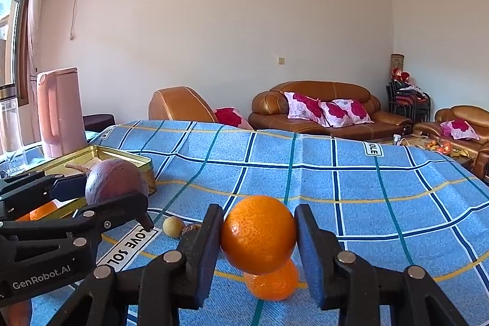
Which direction, right or left, would a robot push the tray @ column 90, row 155 to get it to the orange @ column 259, row 231?
A. left
B. right
B

Horizontal direction for moving the orange @ column 259, row 231 to the small yellow fruit @ column 172, row 224? (left/right)
A. left
B. right
A

If the robot picked up the small yellow fruit @ column 172, row 224, which horizontal direction would it need to carry it to reach the pink jug?
A. left
B. right
A

Quick one: in the image, is the tray @ column 90, row 155 down or up from the small yellow fruit @ column 172, row 224?
A. down
B. up
B

